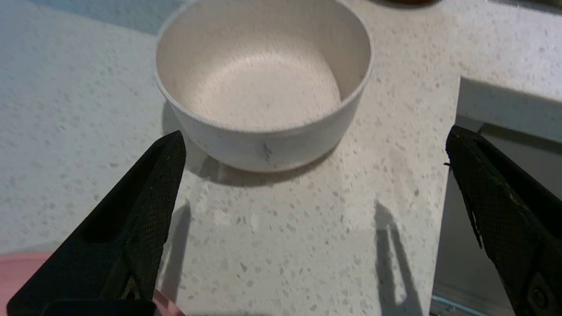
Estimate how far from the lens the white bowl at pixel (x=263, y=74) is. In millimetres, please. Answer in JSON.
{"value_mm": 226}
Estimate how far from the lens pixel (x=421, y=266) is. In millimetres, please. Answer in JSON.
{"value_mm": 163}
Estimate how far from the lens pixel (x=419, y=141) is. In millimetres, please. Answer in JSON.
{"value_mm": 198}
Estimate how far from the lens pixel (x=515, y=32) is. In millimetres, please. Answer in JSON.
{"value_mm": 240}
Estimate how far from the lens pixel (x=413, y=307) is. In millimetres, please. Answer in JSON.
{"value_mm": 155}
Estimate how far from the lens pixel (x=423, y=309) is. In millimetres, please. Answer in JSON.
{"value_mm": 155}
